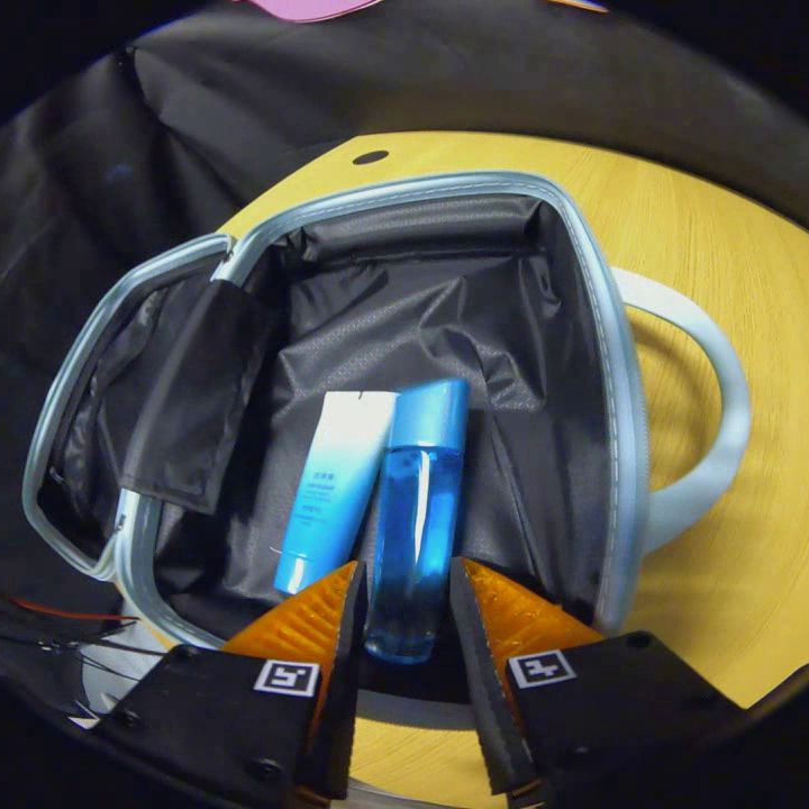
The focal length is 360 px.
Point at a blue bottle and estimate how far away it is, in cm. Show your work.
Position in the image: (420, 475)
Edges: (379, 515), (455, 523)
Size in pixels = √((455 - 379)² + (523 - 515)²) = 76 px
Real size ≈ 3.0 cm
Distance = focal length · real size / size in pixels = 360 · 3.0 / 76 = 14.2 cm
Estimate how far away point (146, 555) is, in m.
0.134
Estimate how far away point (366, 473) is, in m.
0.168
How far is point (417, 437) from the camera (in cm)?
14.0
